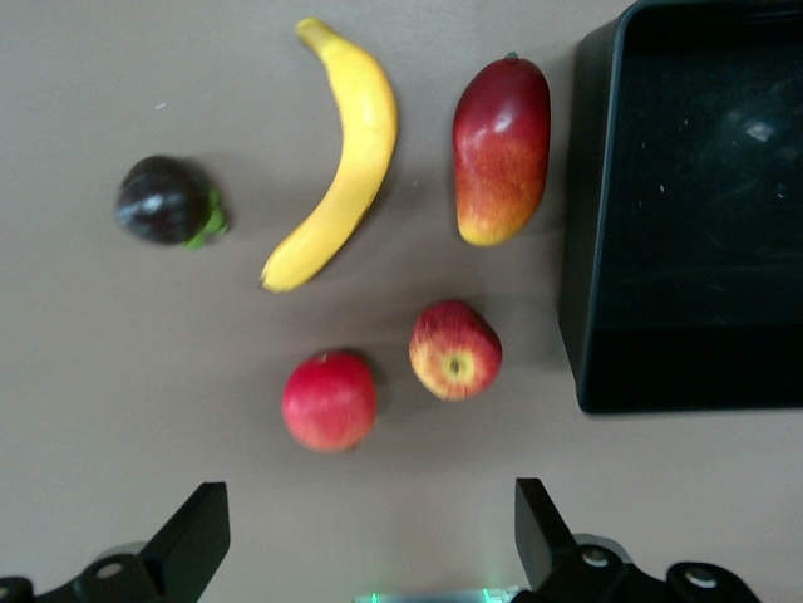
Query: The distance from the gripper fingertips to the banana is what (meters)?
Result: 0.252 metres
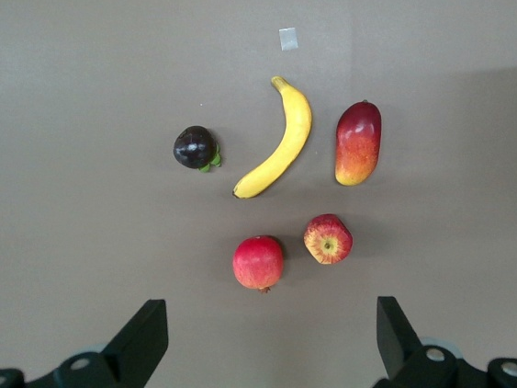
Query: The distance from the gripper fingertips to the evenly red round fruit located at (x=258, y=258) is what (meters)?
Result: 0.364 metres
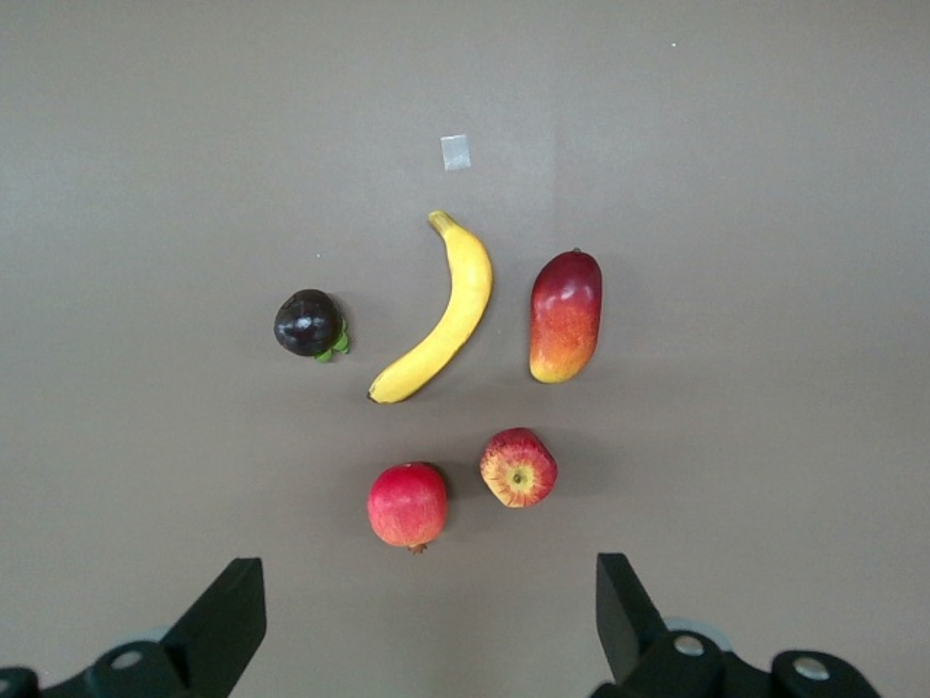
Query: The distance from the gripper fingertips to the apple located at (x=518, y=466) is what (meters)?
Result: 0.351 metres
